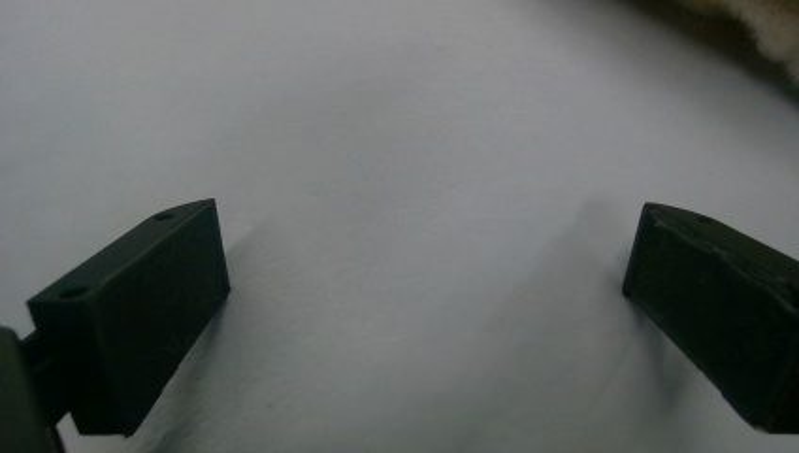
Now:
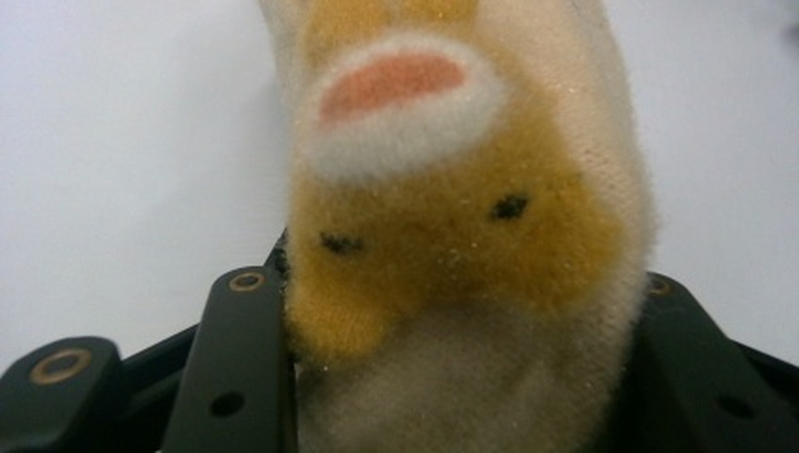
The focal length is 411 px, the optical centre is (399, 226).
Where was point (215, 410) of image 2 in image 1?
on the gripper
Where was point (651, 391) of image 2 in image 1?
out of view
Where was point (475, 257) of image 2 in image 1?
out of view
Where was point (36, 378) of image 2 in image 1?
on the gripper
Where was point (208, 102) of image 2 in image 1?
out of view
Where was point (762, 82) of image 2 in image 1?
out of view
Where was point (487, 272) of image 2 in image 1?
out of view
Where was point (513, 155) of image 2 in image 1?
out of view
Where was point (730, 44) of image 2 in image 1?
out of view
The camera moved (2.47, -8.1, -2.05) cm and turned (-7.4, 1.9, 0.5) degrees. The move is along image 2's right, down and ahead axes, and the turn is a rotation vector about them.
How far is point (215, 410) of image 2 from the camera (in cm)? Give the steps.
Same point in image 1: it moves with the camera, so can't triangulate
Depth by eye ≈ 5.5 cm
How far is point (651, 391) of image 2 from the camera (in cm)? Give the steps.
Same point in image 1: out of view, so can't triangulate
Depth by eye ≈ 6.2 cm
